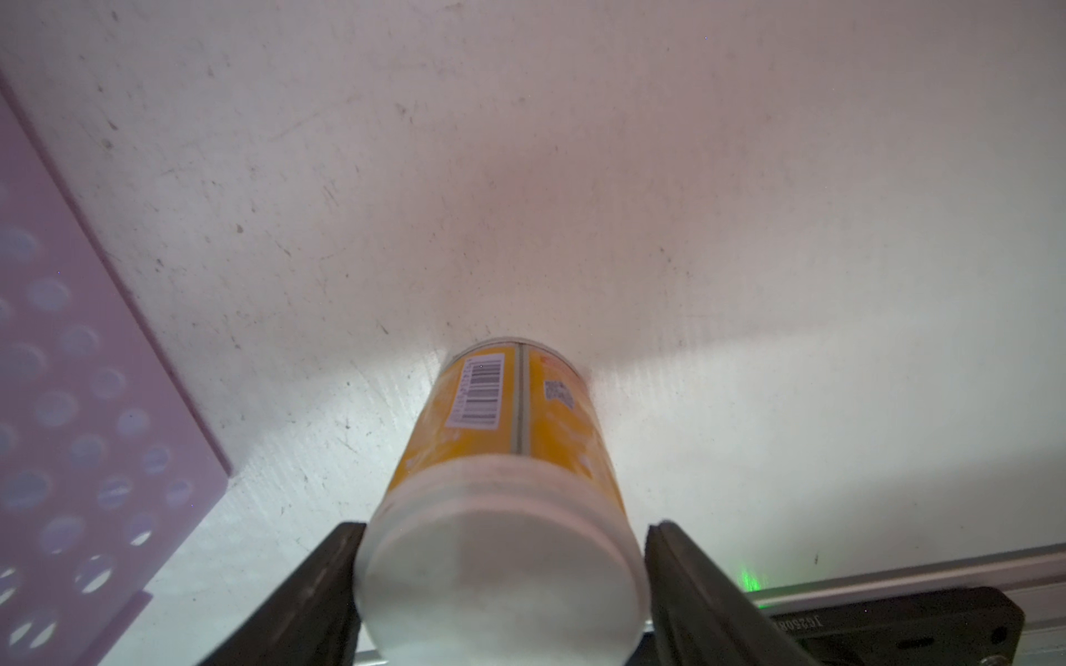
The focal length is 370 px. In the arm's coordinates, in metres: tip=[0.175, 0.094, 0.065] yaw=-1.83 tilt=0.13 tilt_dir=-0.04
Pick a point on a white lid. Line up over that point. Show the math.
White lid: pixel (501, 576)
Going straight down, the gripper lands at: (517, 544)
Gap right in the picture: about -0.003 m
Gap up in the picture: about 0.007 m (measured parallel to the ground, though from here the point appears below the landing spot)
Picture right, in the arm's axes = (cos(yaw), sin(yaw)) = (cos(-1.83), sin(-1.83)) = (-0.256, -0.967)
Picture up, in the arm's axes = (-sin(yaw), cos(yaw)) = (0.967, -0.256)
Move = gap right * picture right + gap up * picture up = -0.003 * (-0.256, -0.967) + 0.007 * (0.967, -0.256) = (0.008, 0.001) m
Target = tip + move = (0.175, 0.094) + (0.008, 0.001) = (0.183, 0.095) m
Distance to move = sqrt(0.008^2 + 0.001^2) = 0.008 m
Lined up already (within 0.02 m)? 0.008 < 0.02, so yes
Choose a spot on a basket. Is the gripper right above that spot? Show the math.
Basket: pixel (86, 403)
Going straight down, the gripper lands at: (517, 544)
Gap right in the picture: about -0.140 m
Gap up in the picture: about 0.019 m
Picture right, in the arm's axes = (cos(yaw), sin(yaw)) = (cos(-1.83), sin(-1.83)) = (-0.256, -0.967)
Picture up, in the arm's axes = (-sin(yaw), cos(yaw)) = (0.967, -0.256)
Move = gap right * picture right + gap up * picture up = -0.140 * (-0.256, -0.967) + 0.019 * (0.967, -0.256) = (0.054, 0.131) m
Target = tip + move = (0.175, 0.094) + (0.054, 0.131) = (0.229, 0.225) m
Distance to move = sqrt(0.054^2 + 0.131^2) = 0.142 m
Lined up (within 0.02 m)? 0.142 >= 0.02, so no
